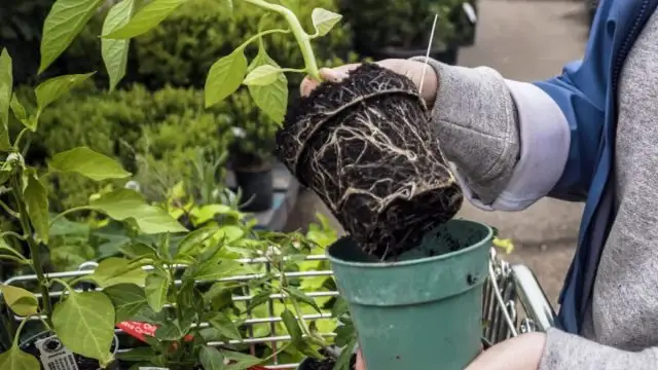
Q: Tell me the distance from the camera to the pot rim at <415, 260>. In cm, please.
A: 85.4
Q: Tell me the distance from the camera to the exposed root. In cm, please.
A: 85.8
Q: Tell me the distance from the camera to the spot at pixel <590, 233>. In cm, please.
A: 104.7
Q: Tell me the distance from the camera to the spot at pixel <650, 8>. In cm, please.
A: 96.3
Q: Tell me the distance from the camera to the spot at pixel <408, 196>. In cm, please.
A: 83.9
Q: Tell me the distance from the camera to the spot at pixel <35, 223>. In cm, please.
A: 101.5
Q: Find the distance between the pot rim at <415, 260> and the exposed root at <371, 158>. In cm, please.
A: 7.5
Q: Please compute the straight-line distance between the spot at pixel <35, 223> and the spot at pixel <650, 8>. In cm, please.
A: 51.3
